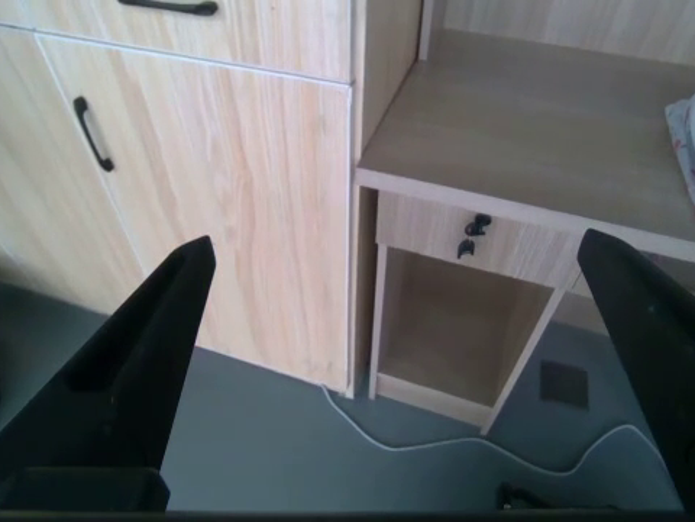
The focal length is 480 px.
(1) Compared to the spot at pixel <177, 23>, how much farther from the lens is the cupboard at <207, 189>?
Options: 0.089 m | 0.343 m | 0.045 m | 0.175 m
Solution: 0.175 m
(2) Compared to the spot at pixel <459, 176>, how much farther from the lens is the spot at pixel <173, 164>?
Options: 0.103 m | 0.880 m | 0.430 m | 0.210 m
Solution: 0.103 m
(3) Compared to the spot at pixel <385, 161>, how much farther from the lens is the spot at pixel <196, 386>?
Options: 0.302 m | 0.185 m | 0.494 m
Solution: 0.494 m
